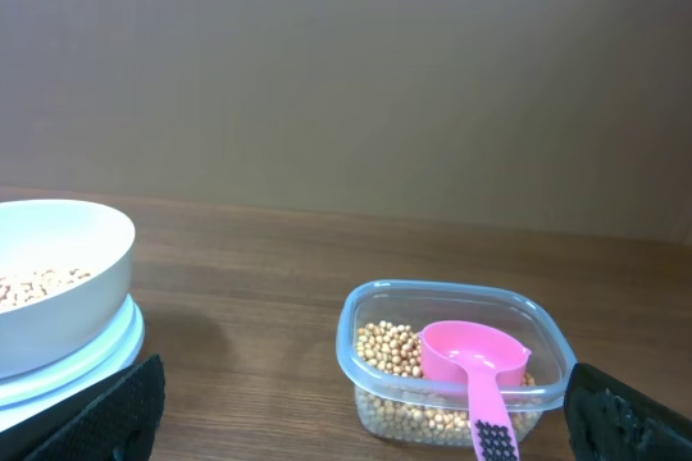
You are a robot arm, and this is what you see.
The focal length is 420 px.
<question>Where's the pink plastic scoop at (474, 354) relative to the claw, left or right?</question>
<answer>right</answer>
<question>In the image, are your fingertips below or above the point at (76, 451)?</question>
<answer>above</answer>
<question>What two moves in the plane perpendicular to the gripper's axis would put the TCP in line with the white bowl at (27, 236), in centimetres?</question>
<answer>left 28.6cm, then down 7.7cm</answer>
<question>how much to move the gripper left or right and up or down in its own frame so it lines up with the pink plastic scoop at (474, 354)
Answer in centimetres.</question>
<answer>right 8.1cm, then down 14.5cm</answer>
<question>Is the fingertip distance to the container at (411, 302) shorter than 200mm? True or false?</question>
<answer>false</answer>
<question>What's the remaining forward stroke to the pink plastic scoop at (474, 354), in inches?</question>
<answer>6.9in</answer>
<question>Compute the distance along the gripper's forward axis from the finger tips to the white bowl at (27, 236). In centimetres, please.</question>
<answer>23.8cm</answer>
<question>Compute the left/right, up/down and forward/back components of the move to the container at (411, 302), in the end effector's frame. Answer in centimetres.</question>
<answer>right 3.7cm, then down 12.7cm, then forward 21.7cm</answer>
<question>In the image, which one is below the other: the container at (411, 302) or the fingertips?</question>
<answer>the fingertips</answer>
